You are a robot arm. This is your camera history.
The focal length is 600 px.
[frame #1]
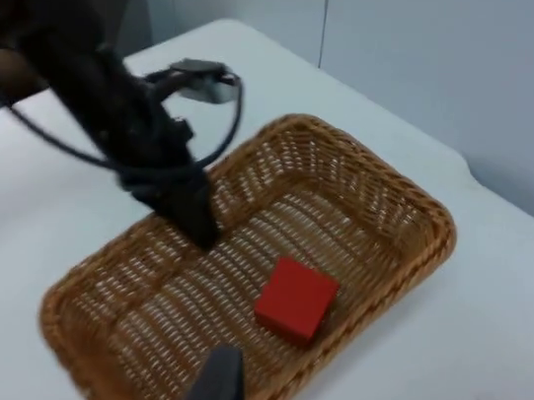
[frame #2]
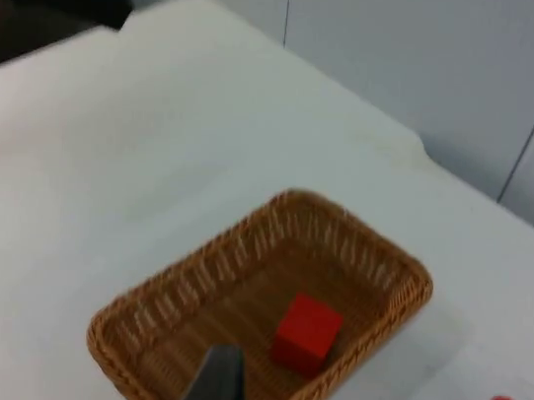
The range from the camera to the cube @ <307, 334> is fifty-four centimetres.
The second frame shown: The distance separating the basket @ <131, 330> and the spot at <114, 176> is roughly twenty-six centimetres.
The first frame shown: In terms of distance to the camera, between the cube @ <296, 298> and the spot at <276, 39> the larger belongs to the spot at <276, 39>.
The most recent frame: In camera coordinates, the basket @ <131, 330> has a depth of fifty-six centimetres.
